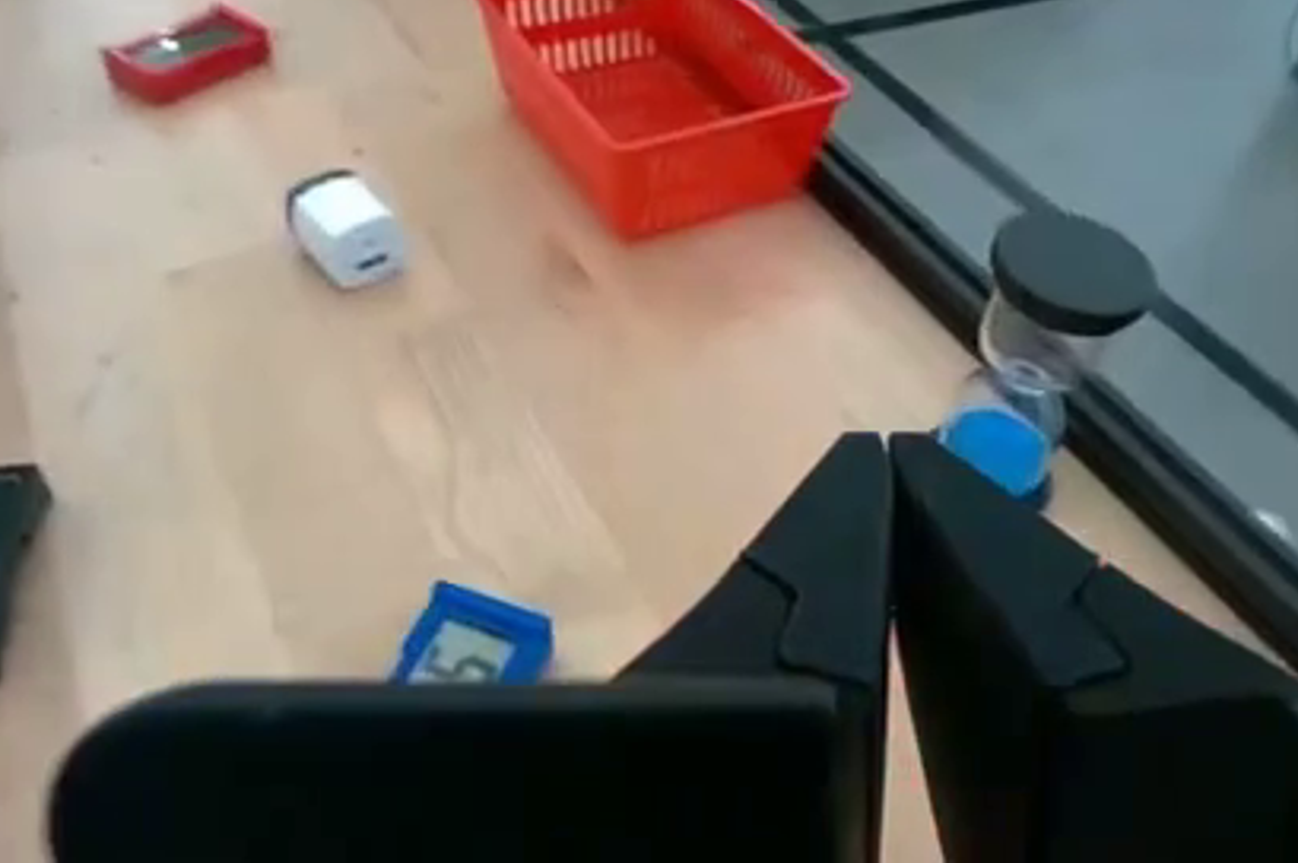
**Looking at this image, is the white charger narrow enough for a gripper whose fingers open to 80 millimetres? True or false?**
true

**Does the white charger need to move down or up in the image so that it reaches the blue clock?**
down

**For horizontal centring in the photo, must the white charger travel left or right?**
right

